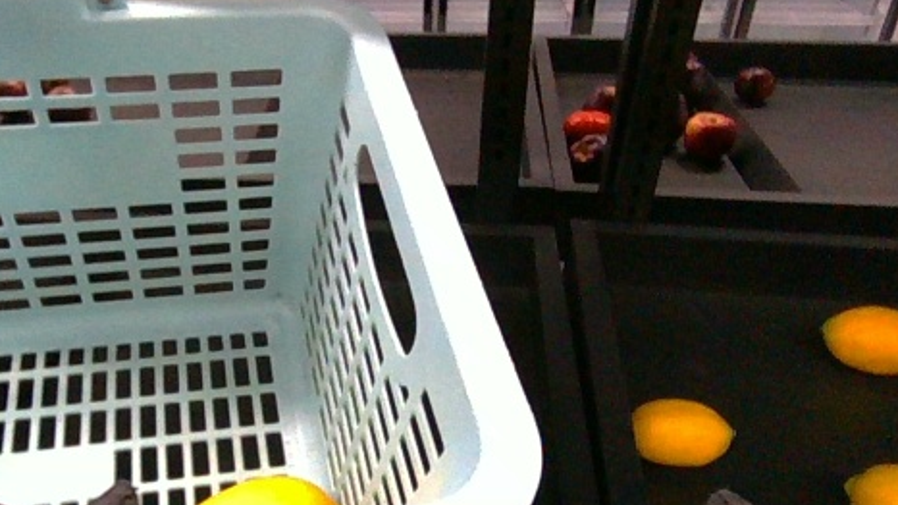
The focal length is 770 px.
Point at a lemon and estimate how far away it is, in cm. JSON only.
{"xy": [871, 338], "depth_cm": 72.7}
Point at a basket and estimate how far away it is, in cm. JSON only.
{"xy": [37, 295], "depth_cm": 44.4}
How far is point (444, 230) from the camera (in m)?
0.27
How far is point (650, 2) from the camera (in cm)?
76.8
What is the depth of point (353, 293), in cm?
34.3
